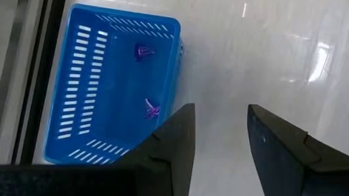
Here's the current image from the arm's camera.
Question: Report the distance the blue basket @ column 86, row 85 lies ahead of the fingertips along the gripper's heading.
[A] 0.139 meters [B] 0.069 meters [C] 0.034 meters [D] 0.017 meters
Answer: A

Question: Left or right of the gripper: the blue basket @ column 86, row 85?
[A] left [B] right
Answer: A

